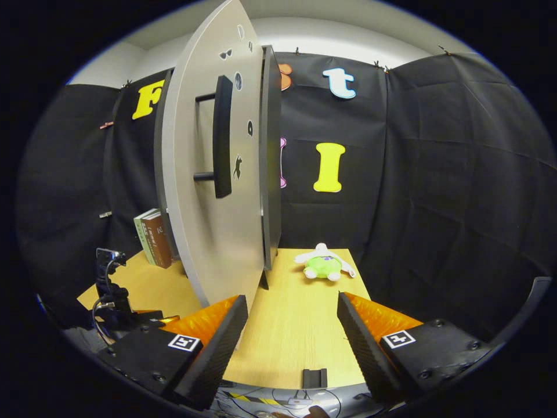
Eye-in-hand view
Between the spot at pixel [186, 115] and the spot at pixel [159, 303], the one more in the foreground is the spot at pixel [186, 115].
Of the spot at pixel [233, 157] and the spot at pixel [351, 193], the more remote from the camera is the spot at pixel [351, 193].
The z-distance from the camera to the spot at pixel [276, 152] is 62.0 centimetres.
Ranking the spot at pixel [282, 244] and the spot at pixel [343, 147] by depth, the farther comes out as the spot at pixel [282, 244].
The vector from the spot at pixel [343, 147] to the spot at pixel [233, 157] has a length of 85.1 centimetres.
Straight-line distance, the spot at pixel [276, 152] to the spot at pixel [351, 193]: 60.2 centimetres.
